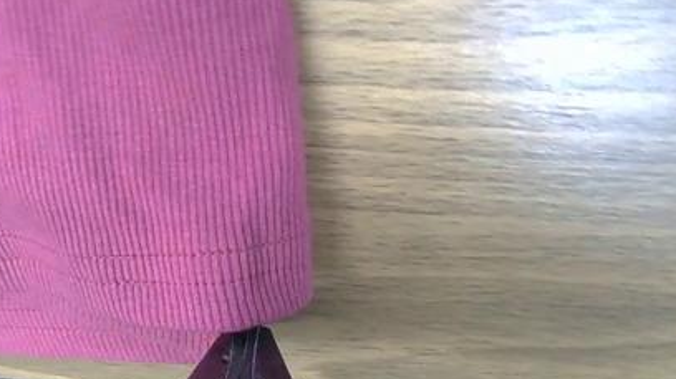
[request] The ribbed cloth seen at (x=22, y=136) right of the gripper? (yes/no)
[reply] No.
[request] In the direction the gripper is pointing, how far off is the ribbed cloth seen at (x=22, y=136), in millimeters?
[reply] 29 millimeters.
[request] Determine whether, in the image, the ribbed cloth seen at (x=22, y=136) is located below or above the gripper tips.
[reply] Above.
